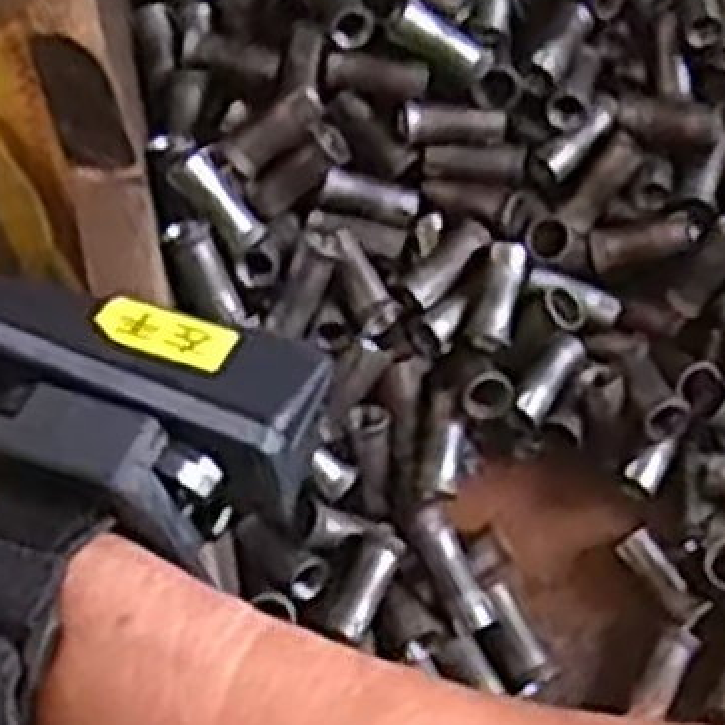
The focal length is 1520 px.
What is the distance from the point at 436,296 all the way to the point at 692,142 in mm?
73

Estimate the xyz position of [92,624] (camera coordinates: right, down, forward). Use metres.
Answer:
(-0.043, 0.041, 0.246)

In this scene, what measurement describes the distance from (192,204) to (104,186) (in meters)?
0.020

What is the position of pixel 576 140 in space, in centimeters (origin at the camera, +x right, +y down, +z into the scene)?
(5.2, -5.4, 36.4)

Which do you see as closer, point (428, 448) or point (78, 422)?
point (78, 422)

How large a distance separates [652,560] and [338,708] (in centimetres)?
13.6

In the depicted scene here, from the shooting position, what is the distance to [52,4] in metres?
0.324

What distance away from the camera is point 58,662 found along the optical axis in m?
0.246

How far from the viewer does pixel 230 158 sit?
360mm

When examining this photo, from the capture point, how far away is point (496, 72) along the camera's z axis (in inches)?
13.96

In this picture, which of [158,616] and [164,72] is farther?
[164,72]

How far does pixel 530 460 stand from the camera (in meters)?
0.371

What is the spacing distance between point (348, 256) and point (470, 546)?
0.074 metres

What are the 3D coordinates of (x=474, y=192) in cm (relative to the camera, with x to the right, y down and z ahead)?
(2.7, -4.2, 37.0)

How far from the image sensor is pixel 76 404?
0.871 feet

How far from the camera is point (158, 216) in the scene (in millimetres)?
351

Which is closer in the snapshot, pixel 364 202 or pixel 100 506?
pixel 100 506

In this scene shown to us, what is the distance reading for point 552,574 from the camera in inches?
14.30

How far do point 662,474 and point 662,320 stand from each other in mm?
40

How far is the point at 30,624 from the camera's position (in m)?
0.245

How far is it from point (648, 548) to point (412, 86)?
4.82 inches
